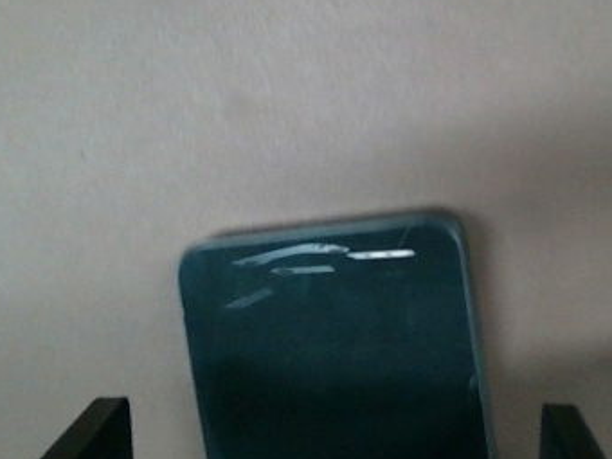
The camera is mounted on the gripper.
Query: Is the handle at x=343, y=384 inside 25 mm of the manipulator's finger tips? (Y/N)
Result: no handle in view
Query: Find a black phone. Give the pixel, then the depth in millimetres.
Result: x=339, y=382, 172 mm
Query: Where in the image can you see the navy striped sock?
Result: can't see any navy striped sock
